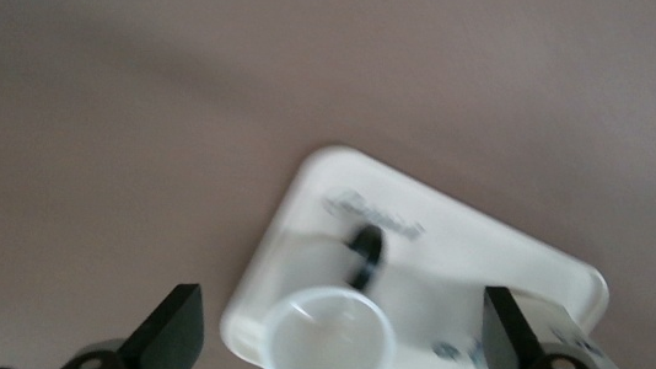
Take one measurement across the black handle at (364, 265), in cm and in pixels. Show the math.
Physical span ≈ 5.7 cm
Opposite edges: (364, 225), (364, 288)
Apparent span = 288 − 225 = 63 px
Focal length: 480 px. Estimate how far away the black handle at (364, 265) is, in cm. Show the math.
Depth = focal length × physical span / apparent span = 480 × 5.7 / 63 = 43.4 cm
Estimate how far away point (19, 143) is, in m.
0.37
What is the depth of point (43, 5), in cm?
35.1
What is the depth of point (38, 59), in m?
0.36
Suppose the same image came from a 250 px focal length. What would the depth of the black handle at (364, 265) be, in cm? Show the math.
Depth = focal length × physical span / apparent span = 250 × 5.7 / 63 = 22.6 cm
